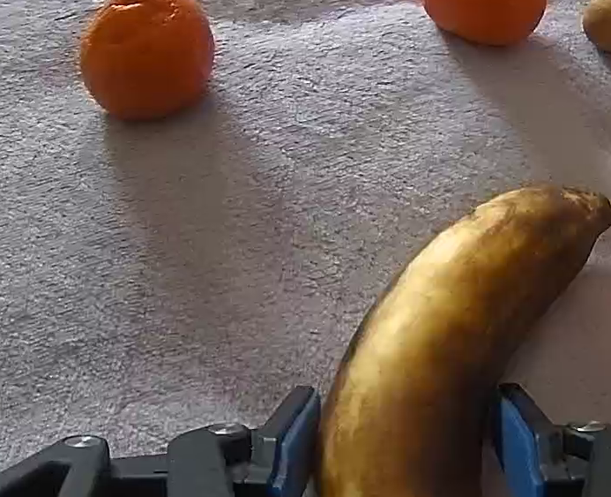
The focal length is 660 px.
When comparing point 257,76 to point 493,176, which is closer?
point 493,176

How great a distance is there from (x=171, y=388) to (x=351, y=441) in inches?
2.34

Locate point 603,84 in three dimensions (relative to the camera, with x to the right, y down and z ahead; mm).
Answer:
(110, -62, 223)

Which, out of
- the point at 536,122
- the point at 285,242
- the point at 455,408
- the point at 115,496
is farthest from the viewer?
the point at 536,122

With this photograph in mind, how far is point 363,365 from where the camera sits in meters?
0.140

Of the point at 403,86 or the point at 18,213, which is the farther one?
the point at 403,86

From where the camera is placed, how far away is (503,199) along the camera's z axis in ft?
0.528

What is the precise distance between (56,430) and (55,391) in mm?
11

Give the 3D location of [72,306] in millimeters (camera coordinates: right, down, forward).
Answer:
(-67, 16, 181)

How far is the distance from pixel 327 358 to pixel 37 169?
11.4cm

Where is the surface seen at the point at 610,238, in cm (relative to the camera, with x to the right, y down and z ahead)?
(9.5, -0.3, 19.1)

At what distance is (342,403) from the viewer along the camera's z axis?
13.7cm

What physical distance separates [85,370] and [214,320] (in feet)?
0.128

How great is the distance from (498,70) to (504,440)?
144 mm

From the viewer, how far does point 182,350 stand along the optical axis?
0.175 meters

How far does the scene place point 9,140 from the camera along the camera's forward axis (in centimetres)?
21.3

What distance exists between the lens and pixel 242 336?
17.7 cm

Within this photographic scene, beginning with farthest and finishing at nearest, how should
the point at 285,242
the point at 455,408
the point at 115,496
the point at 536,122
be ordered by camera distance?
the point at 536,122 → the point at 285,242 → the point at 455,408 → the point at 115,496

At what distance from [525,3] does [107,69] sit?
0.478ft

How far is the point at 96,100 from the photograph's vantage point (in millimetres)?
210

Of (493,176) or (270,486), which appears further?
(493,176)

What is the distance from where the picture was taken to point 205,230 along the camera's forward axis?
19.4 centimetres

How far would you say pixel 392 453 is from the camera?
4.99 inches
